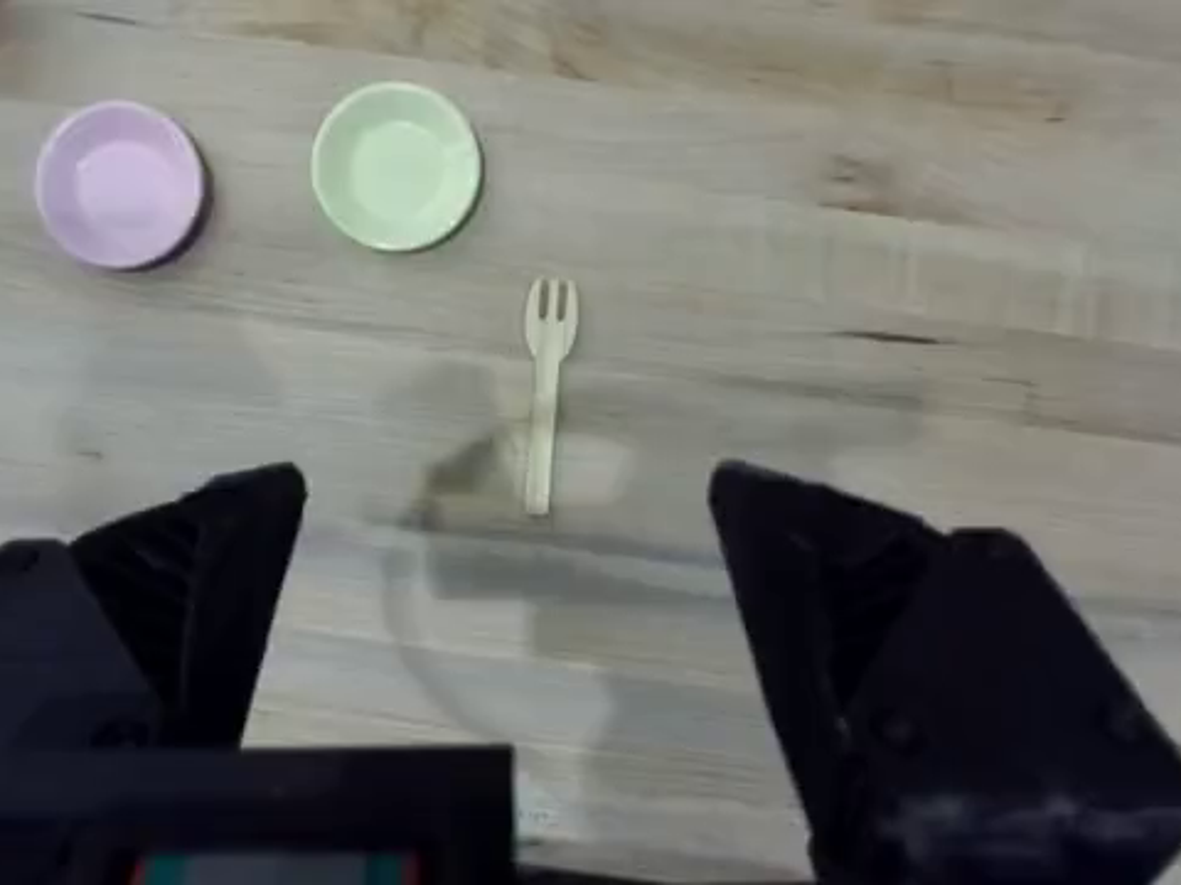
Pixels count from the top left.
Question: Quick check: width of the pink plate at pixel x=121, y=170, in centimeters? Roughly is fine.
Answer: Roughly 8 centimeters.

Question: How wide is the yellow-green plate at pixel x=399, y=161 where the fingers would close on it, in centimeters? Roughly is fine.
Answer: Roughly 8 centimeters.

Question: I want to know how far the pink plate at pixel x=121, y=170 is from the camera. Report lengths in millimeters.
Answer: Roughly 430 millimeters.

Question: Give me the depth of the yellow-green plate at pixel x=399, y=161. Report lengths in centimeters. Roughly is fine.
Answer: Roughly 43 centimeters.

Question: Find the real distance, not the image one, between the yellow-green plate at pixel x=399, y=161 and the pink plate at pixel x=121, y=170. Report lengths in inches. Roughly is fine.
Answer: Roughly 5 inches.

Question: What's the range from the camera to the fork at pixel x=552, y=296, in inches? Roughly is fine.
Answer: Roughly 17 inches.

